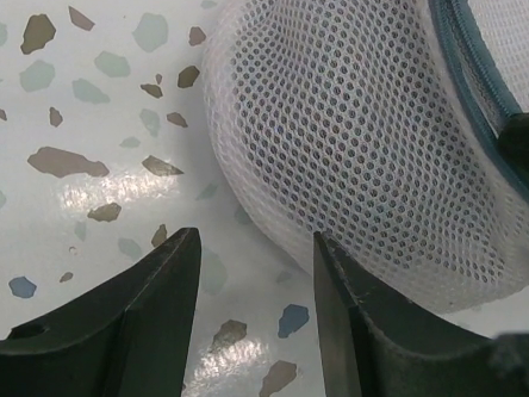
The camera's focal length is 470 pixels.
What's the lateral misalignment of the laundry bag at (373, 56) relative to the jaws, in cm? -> right: 4.0
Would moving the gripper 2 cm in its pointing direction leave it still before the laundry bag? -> Yep
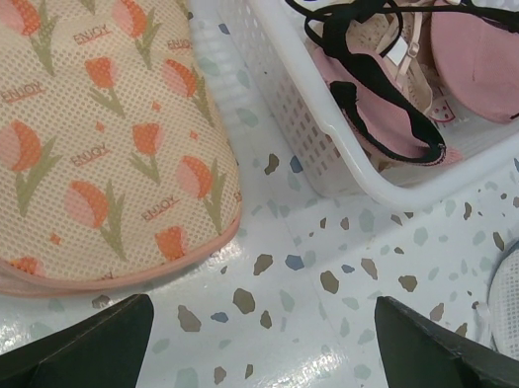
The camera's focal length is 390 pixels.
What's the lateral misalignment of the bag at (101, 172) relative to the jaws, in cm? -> left: 9.9
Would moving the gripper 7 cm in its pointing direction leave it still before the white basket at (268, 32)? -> Yep
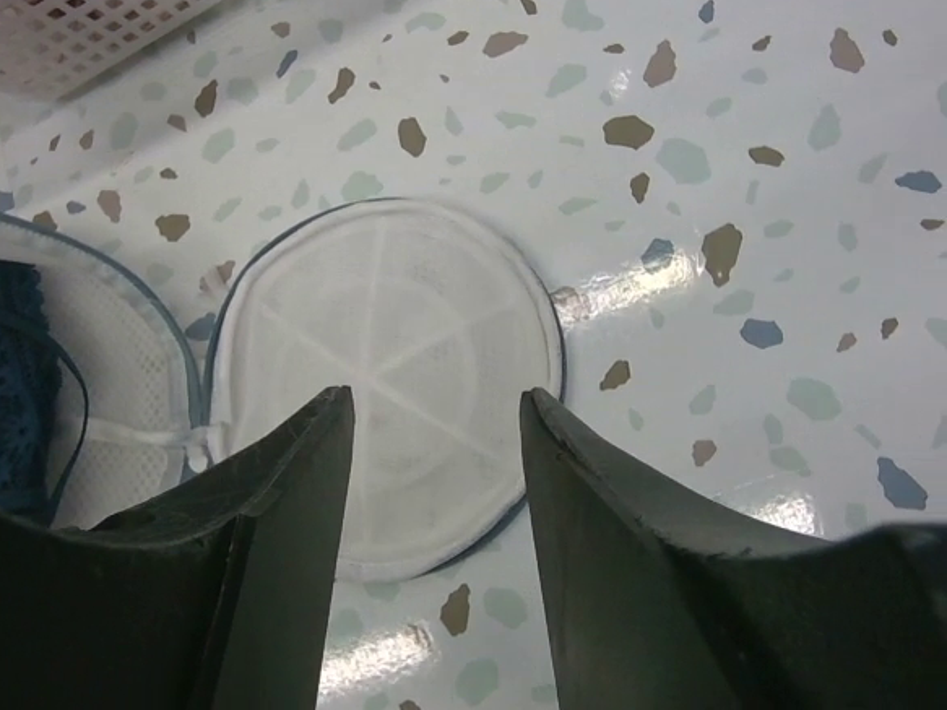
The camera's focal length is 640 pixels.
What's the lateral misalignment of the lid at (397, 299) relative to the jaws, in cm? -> left: 1.8
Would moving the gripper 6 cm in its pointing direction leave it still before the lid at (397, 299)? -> Yep
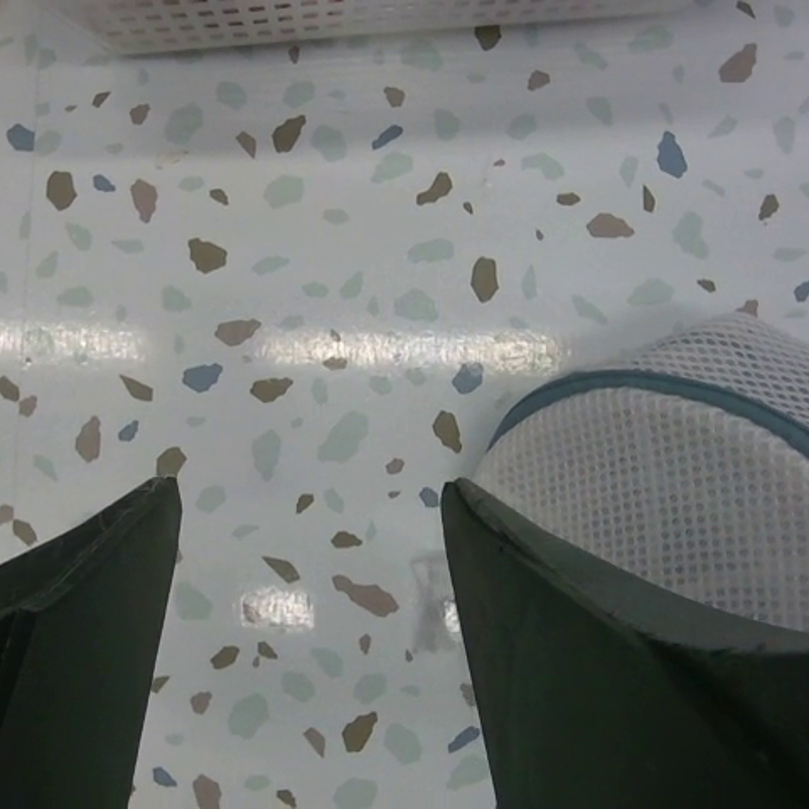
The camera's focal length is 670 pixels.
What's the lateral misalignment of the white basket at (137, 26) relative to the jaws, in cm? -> left: 7.2
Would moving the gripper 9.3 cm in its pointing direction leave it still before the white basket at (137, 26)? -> Yep
